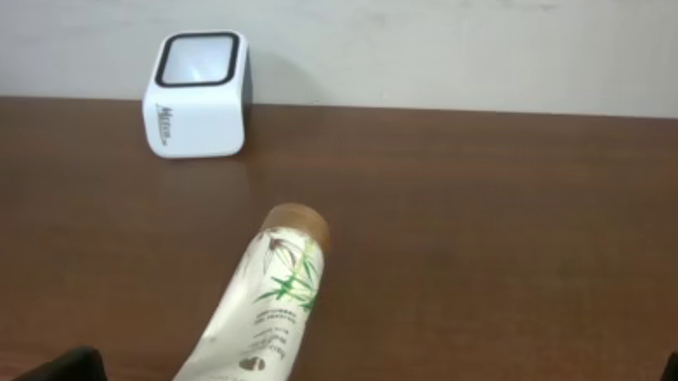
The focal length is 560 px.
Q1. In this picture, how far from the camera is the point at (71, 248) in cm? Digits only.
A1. 42.6

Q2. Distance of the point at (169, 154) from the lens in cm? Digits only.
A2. 53.3

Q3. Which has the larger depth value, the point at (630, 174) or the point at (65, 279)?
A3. point at (630, 174)

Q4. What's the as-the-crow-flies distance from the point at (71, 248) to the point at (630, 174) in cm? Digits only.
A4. 45.7

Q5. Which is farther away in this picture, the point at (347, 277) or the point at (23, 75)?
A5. point at (23, 75)

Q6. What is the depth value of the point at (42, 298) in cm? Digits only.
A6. 37.8

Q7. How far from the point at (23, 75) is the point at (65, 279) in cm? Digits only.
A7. 40.2

